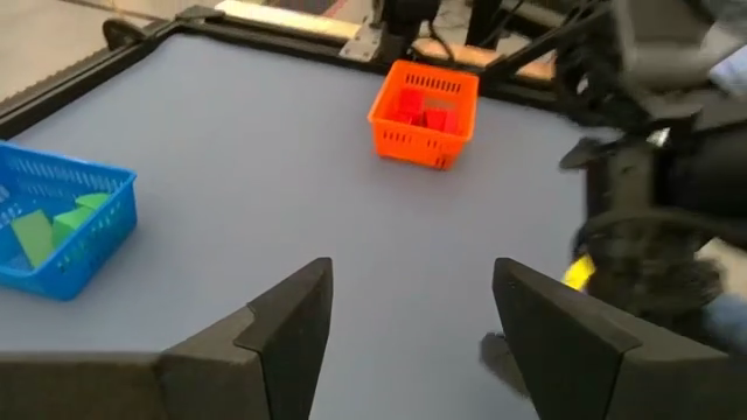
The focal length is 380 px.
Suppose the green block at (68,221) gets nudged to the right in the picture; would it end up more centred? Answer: yes
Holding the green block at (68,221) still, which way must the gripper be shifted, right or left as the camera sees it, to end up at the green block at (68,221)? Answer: left
